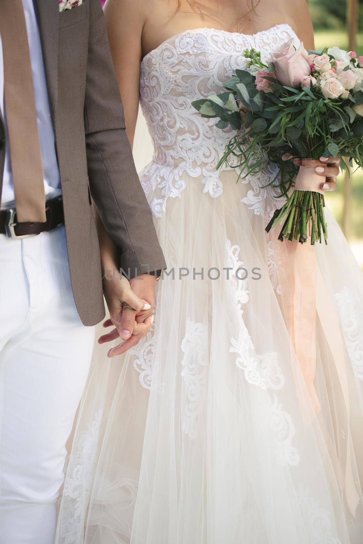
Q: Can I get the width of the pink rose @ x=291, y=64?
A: About 0.07 m, judging by the image.
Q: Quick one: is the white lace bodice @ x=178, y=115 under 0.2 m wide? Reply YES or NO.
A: NO
